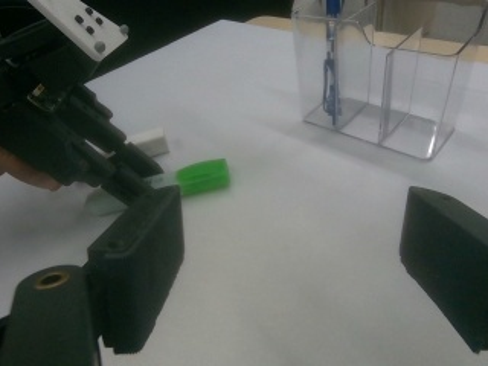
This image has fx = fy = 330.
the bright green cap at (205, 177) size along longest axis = 1.6 inches
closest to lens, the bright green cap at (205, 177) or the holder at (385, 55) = the holder
